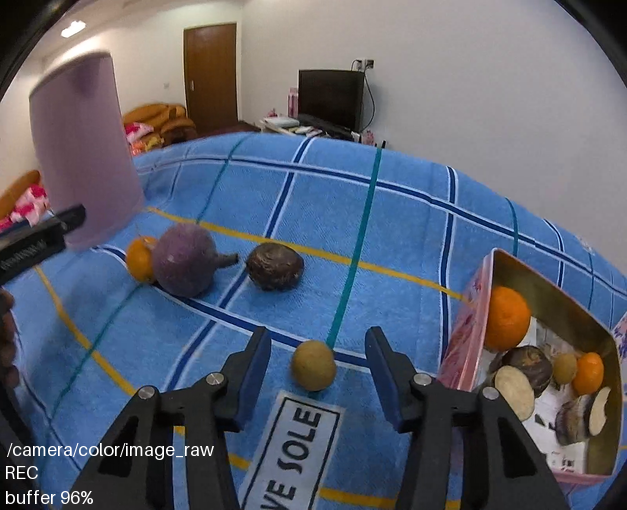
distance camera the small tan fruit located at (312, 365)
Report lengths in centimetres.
11 cm
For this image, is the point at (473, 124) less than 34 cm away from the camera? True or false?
false
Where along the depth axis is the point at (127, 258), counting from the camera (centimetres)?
15 cm
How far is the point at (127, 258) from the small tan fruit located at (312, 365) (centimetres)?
16 cm
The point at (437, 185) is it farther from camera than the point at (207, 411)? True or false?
true
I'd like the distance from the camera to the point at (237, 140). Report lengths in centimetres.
24 cm
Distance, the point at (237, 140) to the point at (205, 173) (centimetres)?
6 cm
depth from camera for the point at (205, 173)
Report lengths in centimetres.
23 cm
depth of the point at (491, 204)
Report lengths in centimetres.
19 cm
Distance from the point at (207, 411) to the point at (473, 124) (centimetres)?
136 cm
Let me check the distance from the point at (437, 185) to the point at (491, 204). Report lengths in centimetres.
6 cm
